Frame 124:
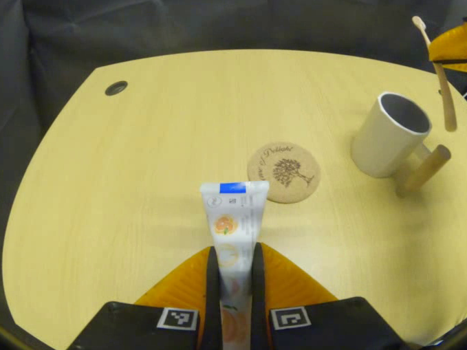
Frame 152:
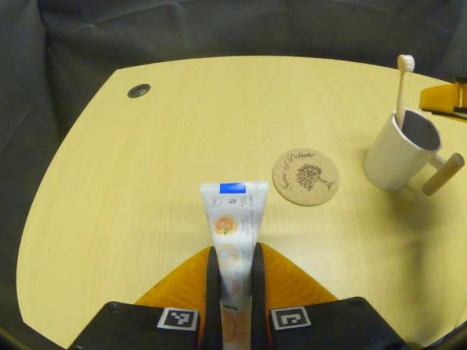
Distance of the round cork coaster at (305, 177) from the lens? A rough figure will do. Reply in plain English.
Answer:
The depth is 304mm.
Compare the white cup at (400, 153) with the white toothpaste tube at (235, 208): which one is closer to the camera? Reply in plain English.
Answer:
Pretty sure it's the white toothpaste tube.
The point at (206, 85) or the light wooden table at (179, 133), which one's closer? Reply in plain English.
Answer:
The light wooden table at (179, 133) is nearer.
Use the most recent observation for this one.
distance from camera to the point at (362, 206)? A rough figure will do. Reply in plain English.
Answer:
That's 271mm.
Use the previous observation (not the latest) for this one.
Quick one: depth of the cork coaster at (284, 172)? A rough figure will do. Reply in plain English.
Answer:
The camera is 292mm from the cork coaster at (284, 172).
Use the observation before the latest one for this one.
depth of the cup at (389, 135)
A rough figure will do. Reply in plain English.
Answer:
Somewhere near 214mm.
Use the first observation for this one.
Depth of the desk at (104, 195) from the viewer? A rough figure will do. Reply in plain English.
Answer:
279mm from the camera.
